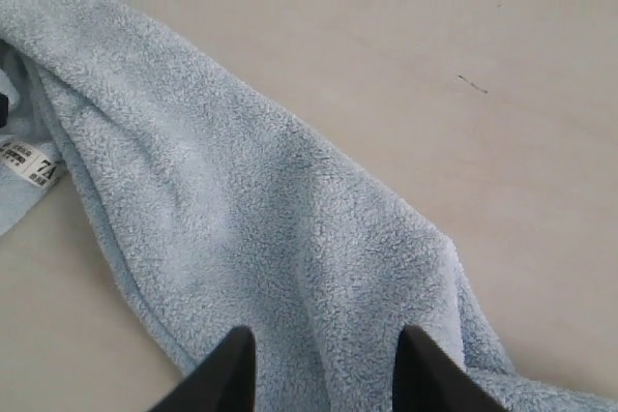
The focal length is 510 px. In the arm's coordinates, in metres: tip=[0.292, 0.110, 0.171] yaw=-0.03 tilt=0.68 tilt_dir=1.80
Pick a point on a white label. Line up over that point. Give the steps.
White label: at (19, 155)
Spot straight below the gripper: (384, 373)
Offset right in the image ~ -0.230 m
Offset up in the image ~ 0.131 m
Image right, in the arm's axes = (cos(yaw), sin(yaw)) = (cos(-0.03), sin(-0.03)) = (1.000, -0.030)
Image up, in the arm's axes = (-sin(yaw), cos(yaw)) = (0.030, 1.000)
Move = offset right * image right + offset up * image up = -0.230 * (1.000, -0.030) + 0.131 * (0.030, 1.000) = (-0.226, 0.138) m
Target = tip + move = (0.292, 0.110) + (-0.226, 0.138) = (0.066, 0.248) m
Distance to move = sqrt((-0.226)**2 + 0.138**2) = 0.265 m
Already lined up (within 0.02 m)? 0.265 >= 0.02, so no
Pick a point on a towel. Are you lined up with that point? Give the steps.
Towel: at (231, 217)
Spot straight below the gripper: (384, 373)
Offset right in the image ~ -0.087 m
Offset up in the image ~ 0.086 m
Image right, in the arm's axes = (cos(yaw), sin(yaw)) = (cos(-0.03), sin(-0.03)) = (1.000, -0.030)
Image up, in the arm's axes = (-sin(yaw), cos(yaw)) = (0.030, 1.000)
Move = offset right * image right + offset up * image up = -0.087 * (1.000, -0.030) + 0.086 * (0.030, 1.000) = (-0.084, 0.089) m
Target = tip + move = (0.292, 0.110) + (-0.084, 0.089) = (0.208, 0.199) m
Distance to move = sqrt((-0.084)**2 + 0.089**2) = 0.122 m
Lined up (within 0.02 m)? 0.122 >= 0.02, so no
